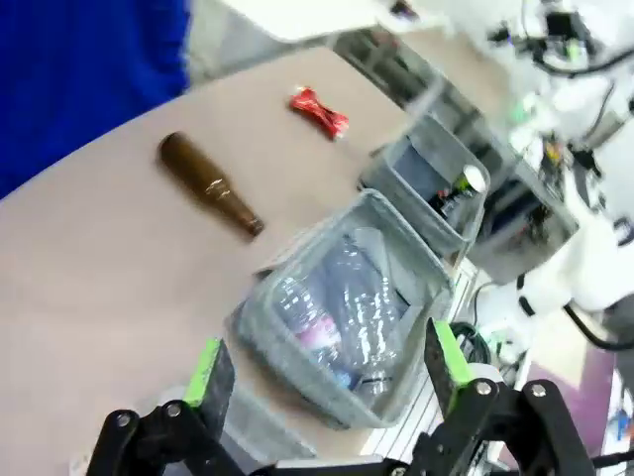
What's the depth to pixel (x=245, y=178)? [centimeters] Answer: 56.1 cm
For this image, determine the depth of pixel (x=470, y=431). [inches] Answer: 3.1 in
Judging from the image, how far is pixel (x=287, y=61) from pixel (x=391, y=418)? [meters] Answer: 0.768 m
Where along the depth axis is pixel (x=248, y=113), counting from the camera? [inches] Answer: 25.1 in
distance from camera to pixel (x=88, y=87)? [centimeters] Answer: 40.2 cm
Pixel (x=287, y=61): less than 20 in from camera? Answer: no
